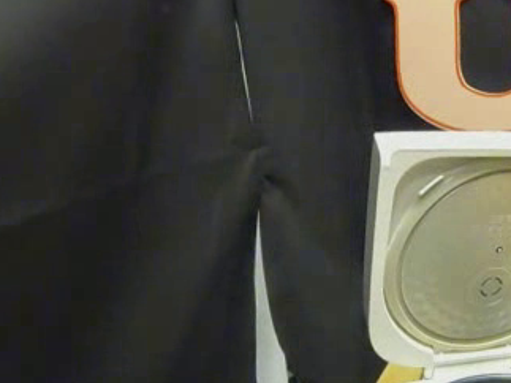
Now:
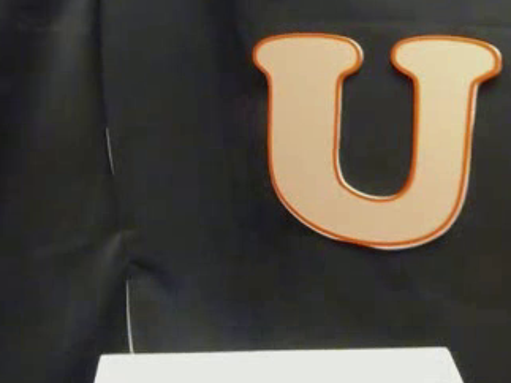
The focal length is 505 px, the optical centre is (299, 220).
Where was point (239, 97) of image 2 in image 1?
[363, 26]
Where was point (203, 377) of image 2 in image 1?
[465, 136]
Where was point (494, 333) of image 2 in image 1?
out of view
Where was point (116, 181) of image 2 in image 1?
[250, 105]
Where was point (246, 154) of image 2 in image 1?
[369, 73]
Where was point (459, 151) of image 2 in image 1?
out of view
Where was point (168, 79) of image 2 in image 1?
[299, 15]
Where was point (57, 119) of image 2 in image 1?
[205, 45]
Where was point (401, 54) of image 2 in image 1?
out of view
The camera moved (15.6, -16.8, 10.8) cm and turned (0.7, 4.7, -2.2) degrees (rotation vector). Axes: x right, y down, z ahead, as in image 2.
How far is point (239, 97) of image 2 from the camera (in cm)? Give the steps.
In image 1: (363, 26)
Lens distortion: too large to triangulate
Estimated depth ≈ 74.2 cm
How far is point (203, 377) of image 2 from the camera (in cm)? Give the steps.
In image 1: (465, 136)
Lens distortion: too large to triangulate
Estimated depth ≈ 27.6 cm
